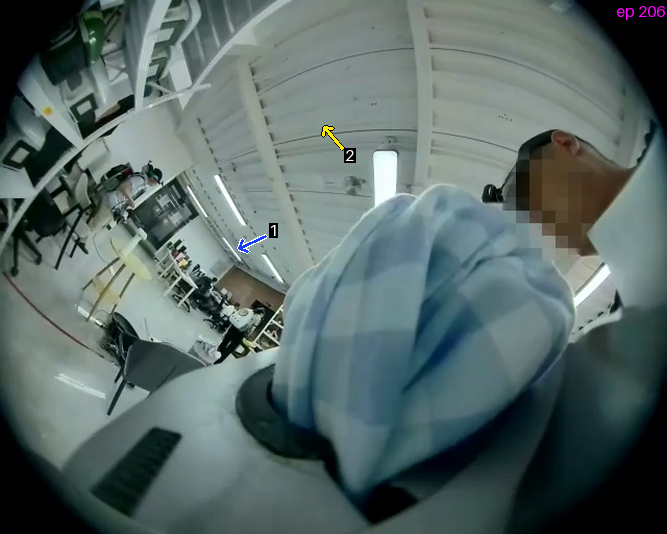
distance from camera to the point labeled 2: 1.46 m
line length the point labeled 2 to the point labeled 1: 5.06 m
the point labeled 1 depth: 5.19 m
